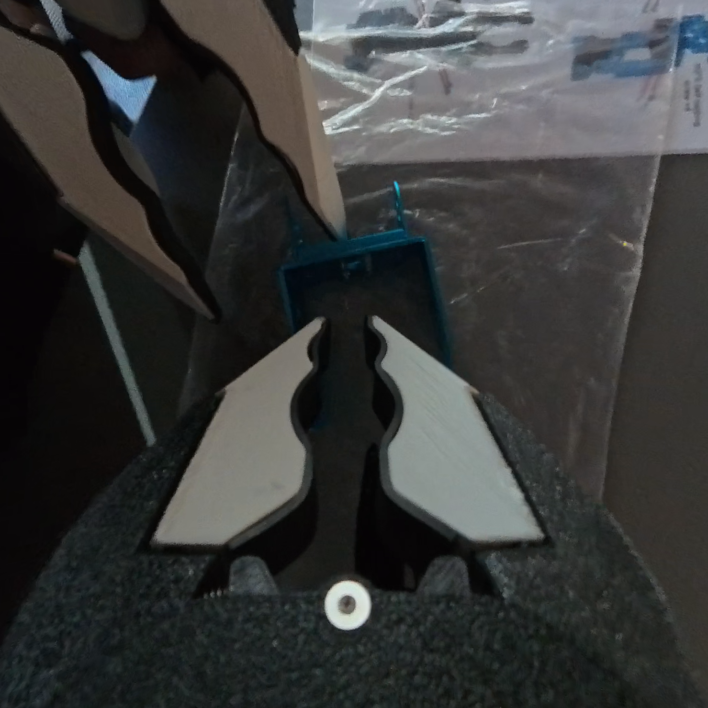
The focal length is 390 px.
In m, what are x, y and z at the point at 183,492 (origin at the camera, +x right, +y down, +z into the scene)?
(-0.032, 0.026, 0.071)

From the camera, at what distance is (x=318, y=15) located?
177mm

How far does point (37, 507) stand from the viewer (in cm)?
17.8

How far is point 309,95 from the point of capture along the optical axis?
0.126 m

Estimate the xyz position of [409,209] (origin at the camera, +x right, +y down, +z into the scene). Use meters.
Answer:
(0.023, -0.062, 0.166)

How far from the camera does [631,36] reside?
0.521ft

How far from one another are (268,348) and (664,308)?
160 mm

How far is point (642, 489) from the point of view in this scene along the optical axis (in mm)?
148

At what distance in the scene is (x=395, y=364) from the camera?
4.18 inches

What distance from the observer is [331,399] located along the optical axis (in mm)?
165

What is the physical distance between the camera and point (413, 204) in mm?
166

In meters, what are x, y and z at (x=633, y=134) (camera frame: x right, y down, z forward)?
(0.112, -0.088, 0.156)

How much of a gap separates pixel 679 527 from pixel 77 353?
26.4cm

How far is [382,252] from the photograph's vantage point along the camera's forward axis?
165 millimetres
